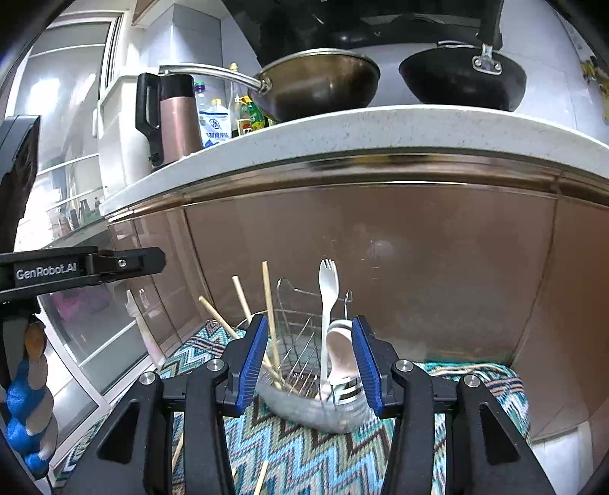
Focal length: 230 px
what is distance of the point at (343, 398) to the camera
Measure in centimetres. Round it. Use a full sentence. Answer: The point at (343, 398) lies at roughly 20cm from the camera.
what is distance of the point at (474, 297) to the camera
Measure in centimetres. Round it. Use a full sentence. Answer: The point at (474, 297) lies at roughly 24cm from the camera.
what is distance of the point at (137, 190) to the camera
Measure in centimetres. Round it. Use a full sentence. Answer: The point at (137, 190) lies at roughly 41cm from the camera.
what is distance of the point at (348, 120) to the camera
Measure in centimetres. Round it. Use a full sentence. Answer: The point at (348, 120) lies at roughly 21cm from the camera.
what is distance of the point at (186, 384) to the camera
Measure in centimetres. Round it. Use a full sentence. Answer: The point at (186, 384) lies at roughly 7cm from the camera.
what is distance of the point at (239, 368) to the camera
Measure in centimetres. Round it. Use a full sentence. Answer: The point at (239, 368) lies at roughly 8cm from the camera.
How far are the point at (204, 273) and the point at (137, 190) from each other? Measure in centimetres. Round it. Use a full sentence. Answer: The point at (204, 273) and the point at (137, 190) sit about 26cm from each other.
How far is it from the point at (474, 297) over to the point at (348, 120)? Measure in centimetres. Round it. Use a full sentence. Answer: Taking depth into account, the point at (474, 297) and the point at (348, 120) are 25cm apart.
